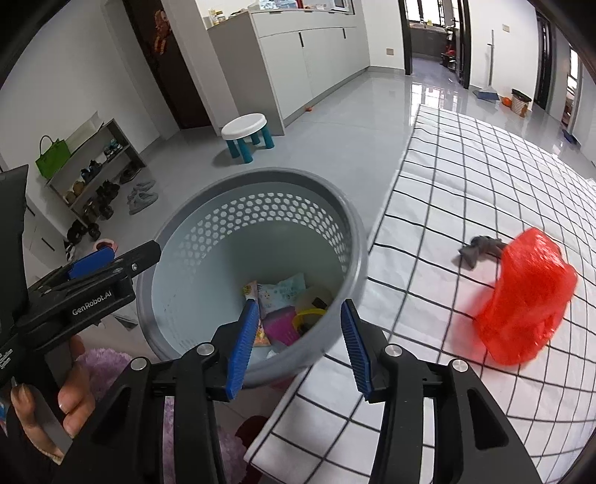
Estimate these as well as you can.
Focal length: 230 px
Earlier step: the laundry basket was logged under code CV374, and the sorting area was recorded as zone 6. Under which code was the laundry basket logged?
CV374
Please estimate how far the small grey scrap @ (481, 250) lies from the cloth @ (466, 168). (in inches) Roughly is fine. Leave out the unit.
6
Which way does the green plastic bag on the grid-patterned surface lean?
That plastic bag is red, not green.
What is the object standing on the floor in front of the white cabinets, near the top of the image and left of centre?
A small stool.
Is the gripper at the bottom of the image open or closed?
It is open.
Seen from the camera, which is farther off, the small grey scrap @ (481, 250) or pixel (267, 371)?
small grey scrap @ (481, 250)
